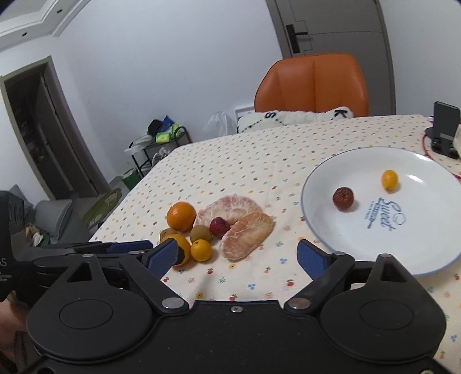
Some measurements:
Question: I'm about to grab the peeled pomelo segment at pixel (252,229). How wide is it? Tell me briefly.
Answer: 3.6 cm, roughly.

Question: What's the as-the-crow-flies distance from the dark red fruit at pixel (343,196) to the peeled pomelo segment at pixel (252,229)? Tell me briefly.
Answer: Roughly 11.2 cm in a straight line.

